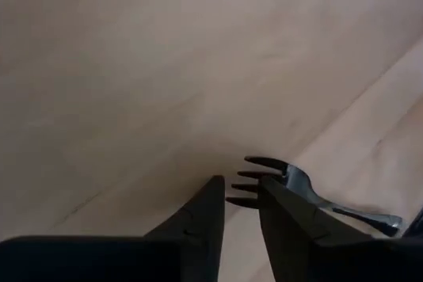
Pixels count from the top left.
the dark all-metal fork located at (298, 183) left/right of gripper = Right
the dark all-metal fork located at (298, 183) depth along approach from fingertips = 0.031 m
